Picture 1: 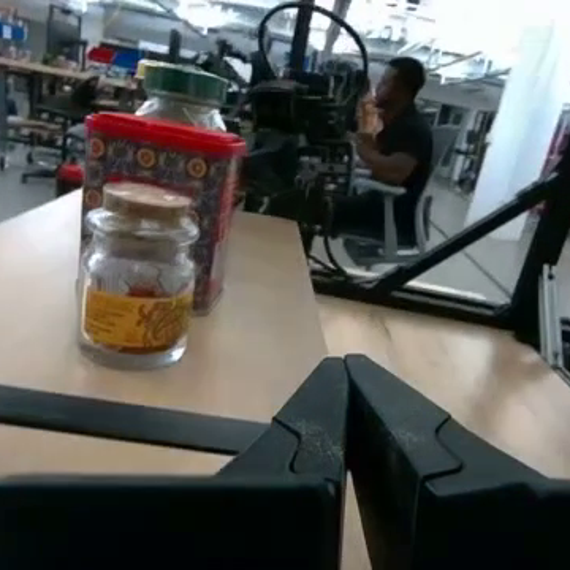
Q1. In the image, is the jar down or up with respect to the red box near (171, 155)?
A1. Down.

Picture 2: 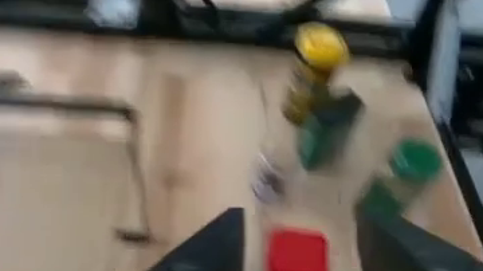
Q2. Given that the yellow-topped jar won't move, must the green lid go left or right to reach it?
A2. Left.

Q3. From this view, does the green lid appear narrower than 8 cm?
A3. Yep.

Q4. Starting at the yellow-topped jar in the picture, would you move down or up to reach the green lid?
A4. Down.

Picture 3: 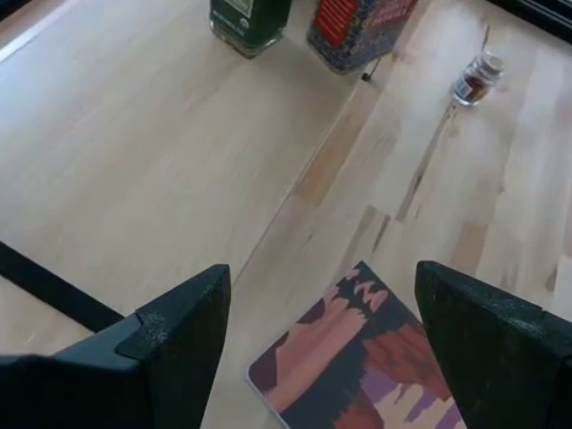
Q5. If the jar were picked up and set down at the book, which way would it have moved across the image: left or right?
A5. Left.

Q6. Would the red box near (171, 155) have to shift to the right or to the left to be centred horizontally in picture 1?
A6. Right.

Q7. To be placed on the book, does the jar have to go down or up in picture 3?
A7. Down.

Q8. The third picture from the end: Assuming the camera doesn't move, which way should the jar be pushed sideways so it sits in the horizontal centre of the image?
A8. Right.

